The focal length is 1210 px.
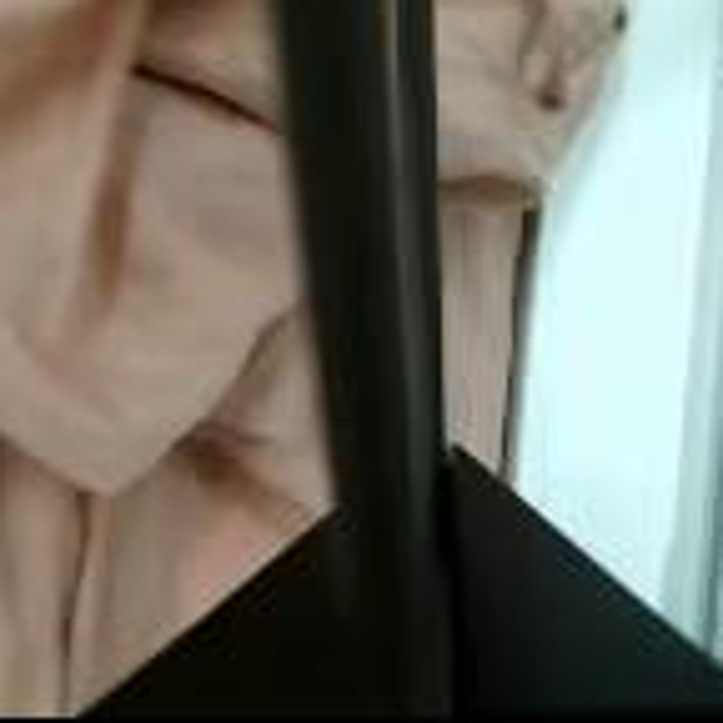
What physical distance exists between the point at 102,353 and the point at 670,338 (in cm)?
20.6

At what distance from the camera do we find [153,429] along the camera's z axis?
28.2cm

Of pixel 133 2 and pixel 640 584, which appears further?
pixel 640 584

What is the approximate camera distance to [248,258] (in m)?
0.296

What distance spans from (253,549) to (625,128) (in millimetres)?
181

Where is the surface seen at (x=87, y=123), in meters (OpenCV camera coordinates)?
(-0.061, -0.053, 0.270)

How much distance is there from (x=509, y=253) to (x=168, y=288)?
0.132m

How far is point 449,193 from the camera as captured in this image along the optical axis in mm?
339

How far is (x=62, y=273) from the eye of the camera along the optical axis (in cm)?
27.1

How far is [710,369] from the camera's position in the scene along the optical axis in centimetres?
40.7

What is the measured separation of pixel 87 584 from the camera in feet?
1.119

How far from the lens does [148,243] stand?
0.286 m

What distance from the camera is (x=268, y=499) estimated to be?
35.9cm

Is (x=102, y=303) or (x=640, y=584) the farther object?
(x=640, y=584)

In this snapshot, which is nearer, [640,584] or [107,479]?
[107,479]

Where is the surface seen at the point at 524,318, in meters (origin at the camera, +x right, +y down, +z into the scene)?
(0.052, -0.014, 0.386)

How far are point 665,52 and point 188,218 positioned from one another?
0.191 m

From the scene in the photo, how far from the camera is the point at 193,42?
11.34 inches

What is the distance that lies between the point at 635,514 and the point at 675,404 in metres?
0.040

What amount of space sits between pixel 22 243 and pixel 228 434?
4.00 inches

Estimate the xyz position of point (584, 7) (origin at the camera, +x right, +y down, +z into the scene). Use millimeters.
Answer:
(62, -99, 331)
